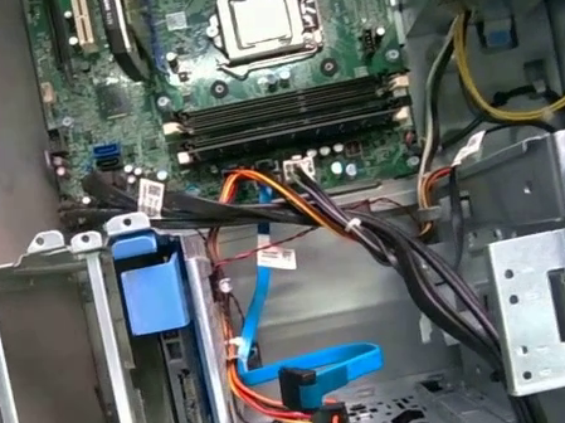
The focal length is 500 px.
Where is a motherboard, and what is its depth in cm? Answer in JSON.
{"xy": [184, 74], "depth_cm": 33.1}
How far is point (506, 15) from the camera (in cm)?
33.7
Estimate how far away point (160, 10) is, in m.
0.334
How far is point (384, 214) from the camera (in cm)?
34.1
